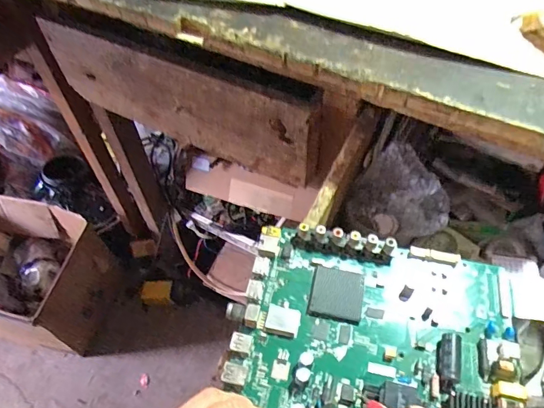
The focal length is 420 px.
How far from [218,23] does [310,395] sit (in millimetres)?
330

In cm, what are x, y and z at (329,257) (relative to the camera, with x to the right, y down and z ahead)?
(4.8, 4.5, 34.6)

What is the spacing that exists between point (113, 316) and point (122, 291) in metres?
0.071

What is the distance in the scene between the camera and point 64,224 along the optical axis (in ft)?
3.517

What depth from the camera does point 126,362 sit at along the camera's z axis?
1.040 m

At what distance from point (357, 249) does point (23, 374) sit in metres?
0.996

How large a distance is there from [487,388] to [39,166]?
1.372 m

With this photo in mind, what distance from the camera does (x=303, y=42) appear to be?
371mm

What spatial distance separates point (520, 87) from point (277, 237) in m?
0.226

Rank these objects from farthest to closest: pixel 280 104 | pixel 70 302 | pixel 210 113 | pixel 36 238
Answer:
pixel 36 238 > pixel 70 302 > pixel 210 113 > pixel 280 104

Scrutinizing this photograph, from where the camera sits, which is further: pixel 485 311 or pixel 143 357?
pixel 143 357

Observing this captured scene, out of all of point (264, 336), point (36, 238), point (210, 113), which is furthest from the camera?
point (36, 238)

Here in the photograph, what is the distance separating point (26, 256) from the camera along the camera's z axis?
3.369 ft

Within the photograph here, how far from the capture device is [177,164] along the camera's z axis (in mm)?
990

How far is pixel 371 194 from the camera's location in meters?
0.440

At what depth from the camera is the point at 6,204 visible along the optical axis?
3.491 feet

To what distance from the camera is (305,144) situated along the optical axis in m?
0.464

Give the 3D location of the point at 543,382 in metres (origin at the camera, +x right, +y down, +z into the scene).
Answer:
(0.238, 0.156, 0.366)

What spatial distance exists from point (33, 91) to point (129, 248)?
2.122 feet

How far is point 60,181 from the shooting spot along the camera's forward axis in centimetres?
121.3

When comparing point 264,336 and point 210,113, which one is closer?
point 264,336

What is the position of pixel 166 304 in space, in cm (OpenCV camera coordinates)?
(-27.3, 26.0, 107.8)

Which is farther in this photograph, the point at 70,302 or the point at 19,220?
the point at 19,220
